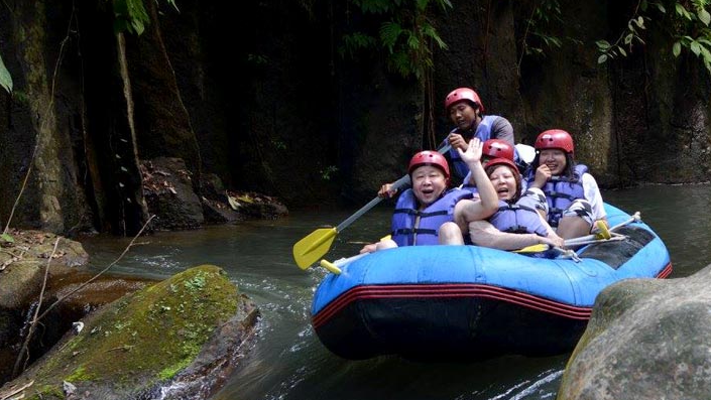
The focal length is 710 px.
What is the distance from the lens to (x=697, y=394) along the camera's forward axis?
6.16 ft

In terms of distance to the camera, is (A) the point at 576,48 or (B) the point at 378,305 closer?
(B) the point at 378,305

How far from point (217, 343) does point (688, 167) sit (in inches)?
397

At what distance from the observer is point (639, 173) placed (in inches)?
469

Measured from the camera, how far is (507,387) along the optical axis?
11.0 feet

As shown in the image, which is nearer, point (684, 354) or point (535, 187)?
point (684, 354)

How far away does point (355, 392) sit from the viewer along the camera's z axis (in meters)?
3.50

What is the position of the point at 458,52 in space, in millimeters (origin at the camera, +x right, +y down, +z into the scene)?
(1468, -2101, 10078)

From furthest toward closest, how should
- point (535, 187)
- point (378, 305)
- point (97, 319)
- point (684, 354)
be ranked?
1. point (535, 187)
2. point (97, 319)
3. point (378, 305)
4. point (684, 354)

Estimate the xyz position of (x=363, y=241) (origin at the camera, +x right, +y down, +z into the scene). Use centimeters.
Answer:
(8, 43, 739)

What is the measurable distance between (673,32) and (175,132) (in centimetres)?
799

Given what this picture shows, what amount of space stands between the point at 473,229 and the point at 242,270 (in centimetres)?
246

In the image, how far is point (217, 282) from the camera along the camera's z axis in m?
4.42

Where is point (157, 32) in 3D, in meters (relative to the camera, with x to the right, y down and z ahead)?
(-2.36, -2.00, 8.50)

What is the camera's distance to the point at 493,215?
14.3 ft

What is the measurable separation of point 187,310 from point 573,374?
8.24 ft

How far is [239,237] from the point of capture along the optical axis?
7604mm

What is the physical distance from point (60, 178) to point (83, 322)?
3205 millimetres

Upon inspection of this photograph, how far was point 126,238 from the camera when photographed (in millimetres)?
7427

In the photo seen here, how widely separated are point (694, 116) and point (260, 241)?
8256 millimetres

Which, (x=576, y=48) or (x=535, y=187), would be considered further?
(x=576, y=48)

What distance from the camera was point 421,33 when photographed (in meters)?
9.30

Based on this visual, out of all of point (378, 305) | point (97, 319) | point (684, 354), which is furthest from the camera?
point (97, 319)
